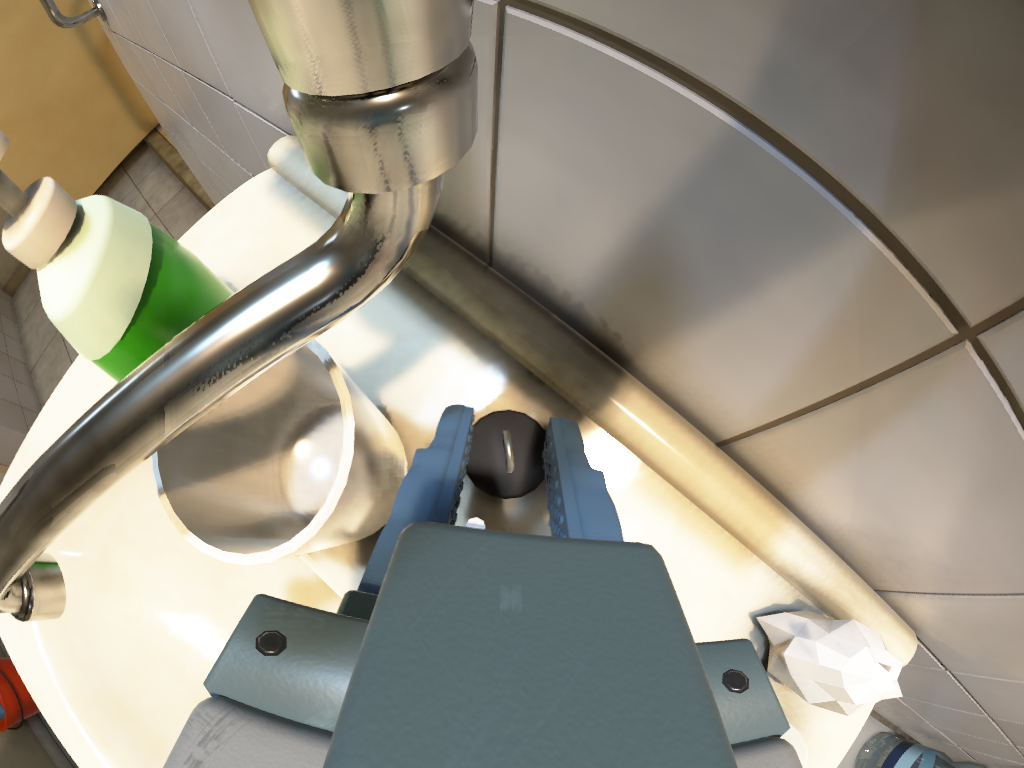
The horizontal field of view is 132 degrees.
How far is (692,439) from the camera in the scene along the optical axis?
0.196 m

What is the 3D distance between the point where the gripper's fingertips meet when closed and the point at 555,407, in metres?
0.051

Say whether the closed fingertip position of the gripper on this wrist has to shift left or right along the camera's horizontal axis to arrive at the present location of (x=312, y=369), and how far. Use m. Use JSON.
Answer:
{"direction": "left", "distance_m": 0.072}

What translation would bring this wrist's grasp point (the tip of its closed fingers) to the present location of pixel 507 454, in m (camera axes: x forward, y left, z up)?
(0.011, 0.001, -0.011)

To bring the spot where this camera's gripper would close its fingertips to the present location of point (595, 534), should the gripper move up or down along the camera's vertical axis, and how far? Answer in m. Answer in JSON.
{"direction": "down", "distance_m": 0.017}

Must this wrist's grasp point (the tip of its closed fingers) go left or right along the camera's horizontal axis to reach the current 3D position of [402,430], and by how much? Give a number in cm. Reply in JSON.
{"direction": "left", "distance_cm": 5.1}

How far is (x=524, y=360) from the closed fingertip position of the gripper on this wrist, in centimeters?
5.5

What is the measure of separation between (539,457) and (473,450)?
0.097 ft

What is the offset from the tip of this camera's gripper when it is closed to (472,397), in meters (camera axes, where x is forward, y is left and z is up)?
(0.045, 0.018, 0.012)

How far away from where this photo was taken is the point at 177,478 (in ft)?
0.365

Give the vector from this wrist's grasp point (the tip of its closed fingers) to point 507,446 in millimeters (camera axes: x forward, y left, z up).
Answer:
(11, 1, -7)

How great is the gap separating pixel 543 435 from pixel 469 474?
0.037 metres

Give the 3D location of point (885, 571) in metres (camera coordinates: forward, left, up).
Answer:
(0.163, -0.201, -0.101)

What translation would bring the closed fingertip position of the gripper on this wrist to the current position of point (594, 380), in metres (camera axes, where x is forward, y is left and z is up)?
(0.034, -0.039, 0.020)

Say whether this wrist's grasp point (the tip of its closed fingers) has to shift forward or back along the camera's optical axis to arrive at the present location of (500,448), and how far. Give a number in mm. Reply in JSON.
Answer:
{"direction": "forward", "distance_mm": 27}

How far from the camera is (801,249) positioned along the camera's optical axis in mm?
95

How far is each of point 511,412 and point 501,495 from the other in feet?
0.124

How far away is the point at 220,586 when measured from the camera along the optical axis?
269 millimetres

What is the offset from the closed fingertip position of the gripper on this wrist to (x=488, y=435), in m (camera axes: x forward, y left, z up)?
(0.028, 0.010, -0.005)

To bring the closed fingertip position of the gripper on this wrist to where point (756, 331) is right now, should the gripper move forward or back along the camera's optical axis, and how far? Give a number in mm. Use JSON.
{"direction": "back", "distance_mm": 37}
